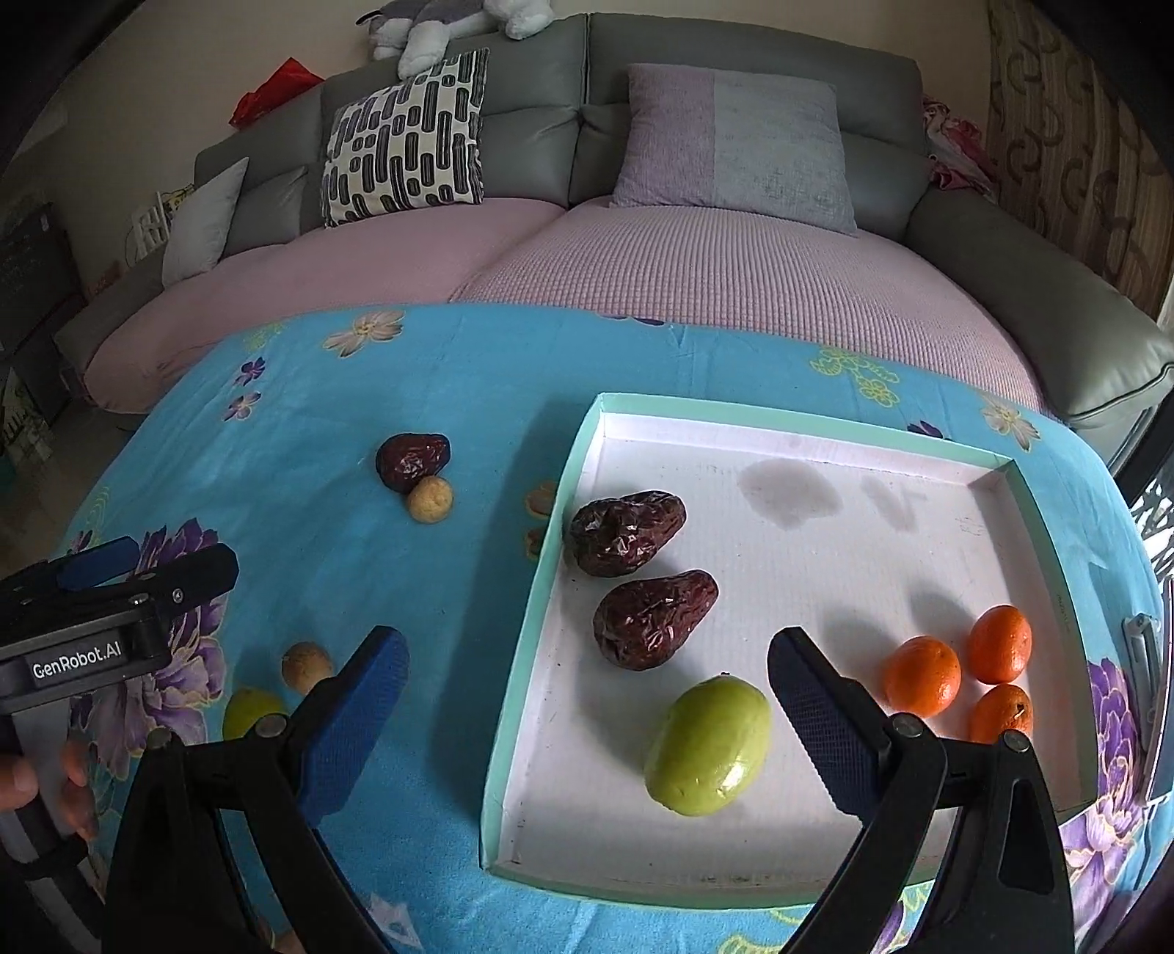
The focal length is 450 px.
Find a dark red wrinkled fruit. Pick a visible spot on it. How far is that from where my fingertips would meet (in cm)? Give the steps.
Where the fingertips would meet: pixel (588, 628), depth ≈ 12.9 cm
Dark red wrinkled fruit: pixel (646, 621), depth ≈ 15.1 cm
Forward = object depth − fingertip depth = 15.1 − 12.9 = 2.2 cm
Right of the fingertips ≈ 2.0 cm
Down from the fingertips ≈ 0.4 cm
Distance = √(forward² + right² + down²) = √(2.2² + 2.0² + 0.4²) = 3.0 cm
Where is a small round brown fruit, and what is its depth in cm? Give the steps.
Location: (430, 501)
Edges: (416, 520), (446, 481)
Apparent span = √((446 − 416)² + (520 − 481)²) = 49 px
Actual span ≈ 2.5 cm
Depth = focal length × actual span ÷ apparent span = 450 × 2.5 ÷ 49 = 23.0 cm
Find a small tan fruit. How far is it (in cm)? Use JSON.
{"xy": [307, 664], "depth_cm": 15.8}
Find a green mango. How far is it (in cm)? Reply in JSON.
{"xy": [711, 743], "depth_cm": 12.0}
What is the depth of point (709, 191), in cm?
54.2
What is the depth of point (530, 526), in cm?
22.3
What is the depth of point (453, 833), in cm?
13.1
